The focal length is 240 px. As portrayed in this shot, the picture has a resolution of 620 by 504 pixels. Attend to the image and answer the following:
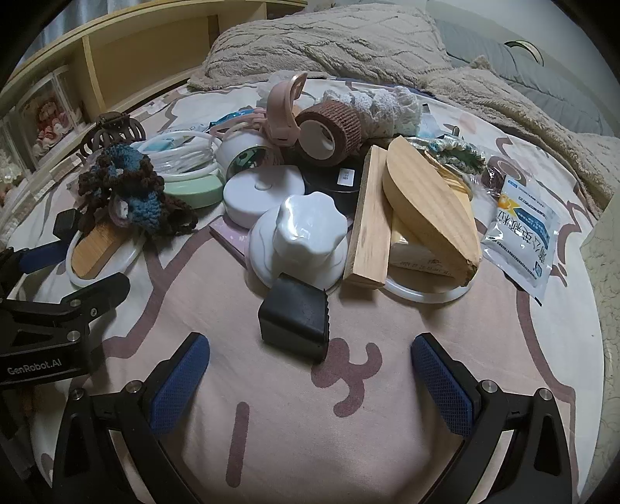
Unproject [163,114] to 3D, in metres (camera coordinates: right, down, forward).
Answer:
(-0.230, -0.237, 0.261)

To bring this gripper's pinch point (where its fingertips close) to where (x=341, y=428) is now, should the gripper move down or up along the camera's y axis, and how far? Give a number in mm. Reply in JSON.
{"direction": "down", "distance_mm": 27}

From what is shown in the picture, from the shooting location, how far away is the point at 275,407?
84 mm

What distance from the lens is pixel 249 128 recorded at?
0.472 feet

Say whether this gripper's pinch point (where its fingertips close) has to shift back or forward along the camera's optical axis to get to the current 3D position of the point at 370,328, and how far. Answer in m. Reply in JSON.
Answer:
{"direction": "back", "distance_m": 0.024}

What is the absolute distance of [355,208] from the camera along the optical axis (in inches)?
5.58

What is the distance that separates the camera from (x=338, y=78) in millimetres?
374

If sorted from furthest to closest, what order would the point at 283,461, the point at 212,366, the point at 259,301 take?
the point at 259,301 → the point at 212,366 → the point at 283,461

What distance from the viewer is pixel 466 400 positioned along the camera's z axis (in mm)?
58

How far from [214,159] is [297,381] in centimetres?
16.7

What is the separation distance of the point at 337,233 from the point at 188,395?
89mm

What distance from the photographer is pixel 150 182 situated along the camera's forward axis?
115 mm

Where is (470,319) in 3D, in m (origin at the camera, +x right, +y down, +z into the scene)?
(0.083, 0.027, 0.104)

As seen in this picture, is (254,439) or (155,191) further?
(155,191)

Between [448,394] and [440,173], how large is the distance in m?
0.12

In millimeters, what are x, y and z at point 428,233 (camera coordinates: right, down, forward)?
(53, -16, 100)

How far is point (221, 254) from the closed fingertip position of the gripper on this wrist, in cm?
6.9

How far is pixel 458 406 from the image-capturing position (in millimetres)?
60

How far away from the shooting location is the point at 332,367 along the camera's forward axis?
0.10 m

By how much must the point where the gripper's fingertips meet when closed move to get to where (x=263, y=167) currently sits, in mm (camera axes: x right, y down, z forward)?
(-34, -105, 22)

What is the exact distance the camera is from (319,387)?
8.9 cm

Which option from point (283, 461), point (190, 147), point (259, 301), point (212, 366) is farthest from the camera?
point (190, 147)

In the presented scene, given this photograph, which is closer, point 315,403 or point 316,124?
point 315,403

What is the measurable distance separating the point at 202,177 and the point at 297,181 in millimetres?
71

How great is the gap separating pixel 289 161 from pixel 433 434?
0.592 feet

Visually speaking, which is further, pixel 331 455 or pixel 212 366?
pixel 212 366

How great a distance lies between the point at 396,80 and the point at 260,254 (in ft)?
1.76
